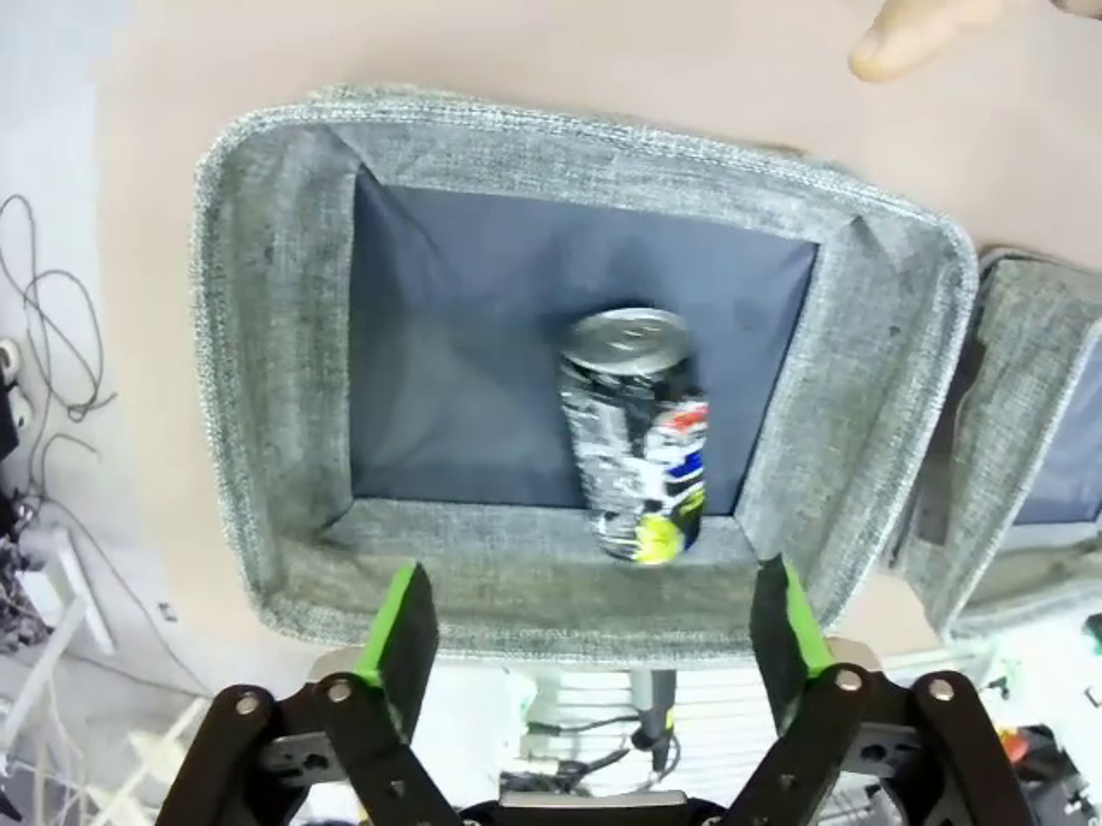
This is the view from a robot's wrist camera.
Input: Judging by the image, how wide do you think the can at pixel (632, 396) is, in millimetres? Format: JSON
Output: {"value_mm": 61}
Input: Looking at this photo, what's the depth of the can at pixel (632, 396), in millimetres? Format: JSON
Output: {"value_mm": 253}
